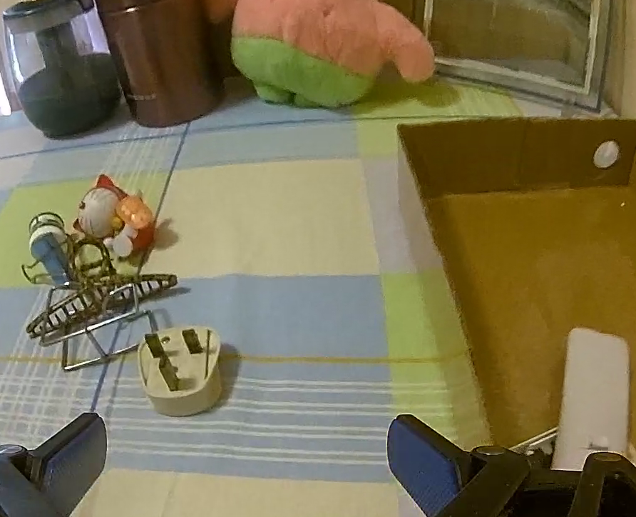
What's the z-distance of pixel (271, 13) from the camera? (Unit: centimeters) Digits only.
46.6
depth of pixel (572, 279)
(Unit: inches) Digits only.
13.0
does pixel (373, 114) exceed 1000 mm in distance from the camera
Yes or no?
No.
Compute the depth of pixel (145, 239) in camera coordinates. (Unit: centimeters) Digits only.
38.8
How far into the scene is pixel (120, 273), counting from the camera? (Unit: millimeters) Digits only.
378
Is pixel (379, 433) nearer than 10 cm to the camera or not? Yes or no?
No.
